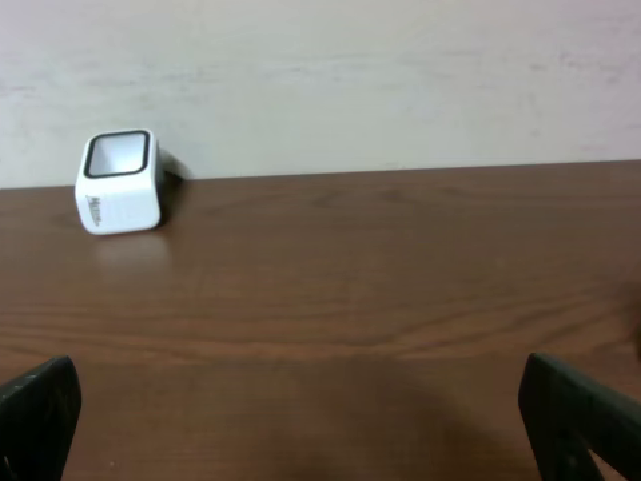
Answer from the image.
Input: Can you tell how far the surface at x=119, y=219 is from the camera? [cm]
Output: approximately 48 centimetres
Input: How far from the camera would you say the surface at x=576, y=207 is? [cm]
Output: approximately 50 centimetres
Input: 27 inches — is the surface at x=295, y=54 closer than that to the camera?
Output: yep
